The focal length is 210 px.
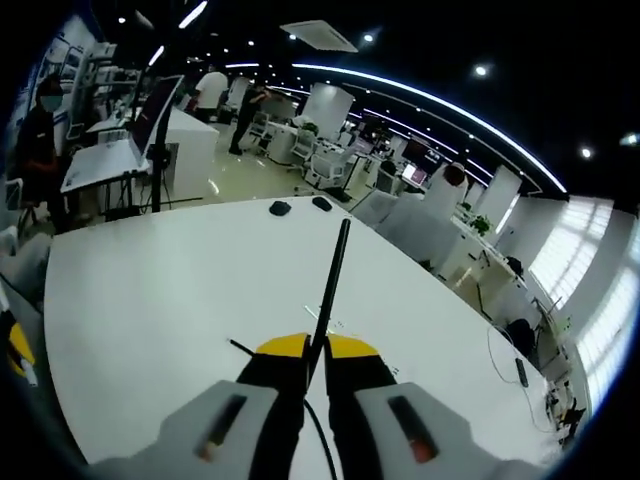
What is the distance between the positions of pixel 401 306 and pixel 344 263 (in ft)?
0.727

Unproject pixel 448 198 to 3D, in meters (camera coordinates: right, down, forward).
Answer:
(1.456, -0.495, 2.039)

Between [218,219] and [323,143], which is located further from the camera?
[323,143]

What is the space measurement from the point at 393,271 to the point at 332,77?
20.035ft

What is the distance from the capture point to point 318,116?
5002mm

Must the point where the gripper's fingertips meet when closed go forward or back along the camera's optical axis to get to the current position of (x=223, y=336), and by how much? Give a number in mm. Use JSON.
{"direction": "forward", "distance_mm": 189}

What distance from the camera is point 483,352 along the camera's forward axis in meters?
0.500

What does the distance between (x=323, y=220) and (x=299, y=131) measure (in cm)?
369.5

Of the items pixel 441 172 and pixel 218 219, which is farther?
pixel 441 172

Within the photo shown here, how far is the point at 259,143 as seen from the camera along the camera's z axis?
14.600ft

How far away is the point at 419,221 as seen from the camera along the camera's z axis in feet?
3.729

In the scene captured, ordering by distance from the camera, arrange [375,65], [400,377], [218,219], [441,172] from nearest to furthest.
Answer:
1. [400,377]
2. [218,219]
3. [441,172]
4. [375,65]

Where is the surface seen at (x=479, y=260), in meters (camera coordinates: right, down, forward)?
(3.696, 0.424, 3.860)

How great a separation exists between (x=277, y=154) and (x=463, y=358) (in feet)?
14.612

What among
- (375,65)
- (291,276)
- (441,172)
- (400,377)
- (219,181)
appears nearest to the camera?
(400,377)

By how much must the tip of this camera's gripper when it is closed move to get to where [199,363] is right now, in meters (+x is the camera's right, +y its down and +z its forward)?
(-0.194, 0.130, 0.128)

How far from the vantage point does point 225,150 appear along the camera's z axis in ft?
12.756

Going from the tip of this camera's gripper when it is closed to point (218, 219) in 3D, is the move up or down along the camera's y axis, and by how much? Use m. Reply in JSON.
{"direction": "up", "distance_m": 0.130}

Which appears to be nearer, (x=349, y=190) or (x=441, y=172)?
(x=441, y=172)

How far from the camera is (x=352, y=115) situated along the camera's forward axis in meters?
5.359

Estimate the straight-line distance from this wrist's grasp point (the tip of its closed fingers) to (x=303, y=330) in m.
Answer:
0.295

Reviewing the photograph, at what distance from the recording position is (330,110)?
4.891 metres

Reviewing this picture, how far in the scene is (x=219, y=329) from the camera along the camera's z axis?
0.323 m

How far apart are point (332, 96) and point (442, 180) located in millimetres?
4228

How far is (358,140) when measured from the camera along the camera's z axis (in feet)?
10.922

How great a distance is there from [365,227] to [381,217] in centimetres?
29.8

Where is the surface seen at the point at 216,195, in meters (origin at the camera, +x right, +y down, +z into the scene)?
(-1.224, -0.554, 2.252)
